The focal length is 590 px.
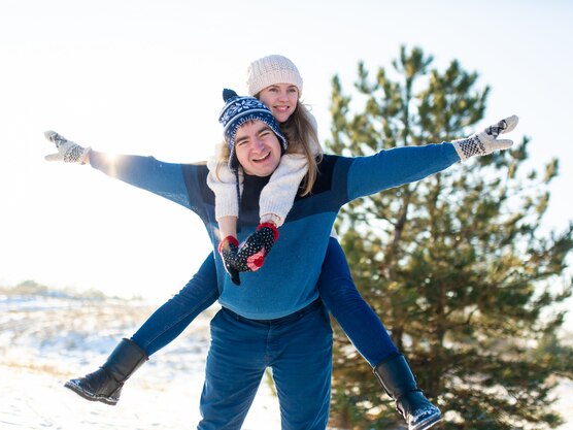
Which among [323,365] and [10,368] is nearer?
[323,365]

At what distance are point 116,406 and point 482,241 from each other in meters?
4.30

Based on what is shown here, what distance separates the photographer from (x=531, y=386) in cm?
631

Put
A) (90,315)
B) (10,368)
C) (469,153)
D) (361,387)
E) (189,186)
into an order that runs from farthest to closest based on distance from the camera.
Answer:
(90,315)
(10,368)
(361,387)
(189,186)
(469,153)

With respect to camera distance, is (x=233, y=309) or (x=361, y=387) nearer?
(x=233, y=309)

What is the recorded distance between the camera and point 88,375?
232 cm

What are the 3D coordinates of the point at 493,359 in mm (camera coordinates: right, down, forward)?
(2328, 1625, 6613)

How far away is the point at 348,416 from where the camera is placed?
5.96 metres

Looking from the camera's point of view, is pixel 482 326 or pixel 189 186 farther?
pixel 482 326

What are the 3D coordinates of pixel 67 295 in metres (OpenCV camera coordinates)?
(-7.13, 2.62, 19.38)

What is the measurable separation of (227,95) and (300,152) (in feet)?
1.54

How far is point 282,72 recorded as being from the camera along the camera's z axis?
2.67 meters

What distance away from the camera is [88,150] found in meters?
2.59

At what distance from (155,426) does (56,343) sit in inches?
318

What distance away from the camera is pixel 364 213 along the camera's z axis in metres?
6.75

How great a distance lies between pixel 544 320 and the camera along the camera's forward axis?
20.9 feet

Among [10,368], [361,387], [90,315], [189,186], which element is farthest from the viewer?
[90,315]

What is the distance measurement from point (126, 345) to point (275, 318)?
63 cm

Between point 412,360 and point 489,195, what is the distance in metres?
2.00

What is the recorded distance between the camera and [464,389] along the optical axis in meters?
6.45

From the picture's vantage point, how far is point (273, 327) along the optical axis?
2.43 metres

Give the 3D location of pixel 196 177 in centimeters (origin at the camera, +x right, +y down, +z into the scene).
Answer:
(-39, -16, 253)

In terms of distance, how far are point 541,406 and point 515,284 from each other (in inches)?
53.6
